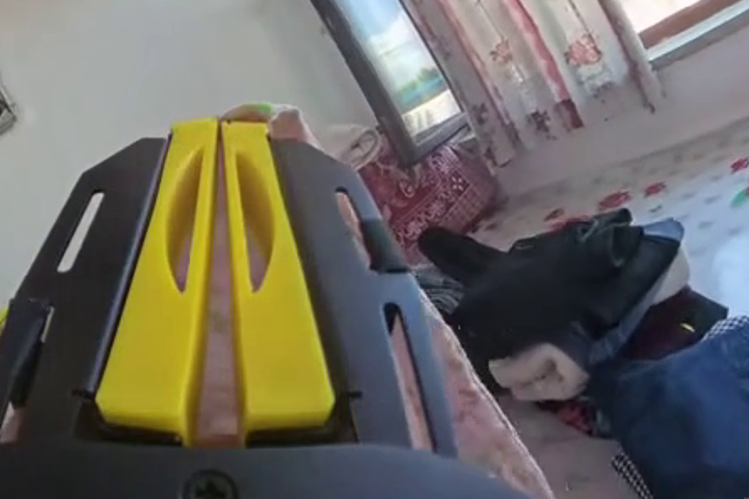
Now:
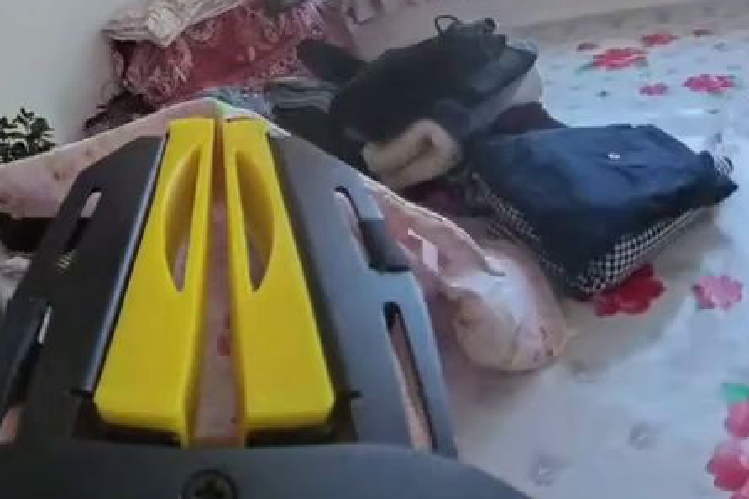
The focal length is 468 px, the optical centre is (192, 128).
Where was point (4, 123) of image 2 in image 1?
hidden
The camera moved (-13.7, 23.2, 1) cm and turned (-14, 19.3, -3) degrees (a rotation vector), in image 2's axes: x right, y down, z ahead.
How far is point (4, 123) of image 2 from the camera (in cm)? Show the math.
In image 1: hidden, so can't triangulate
Estimated depth ≈ 170.2 cm
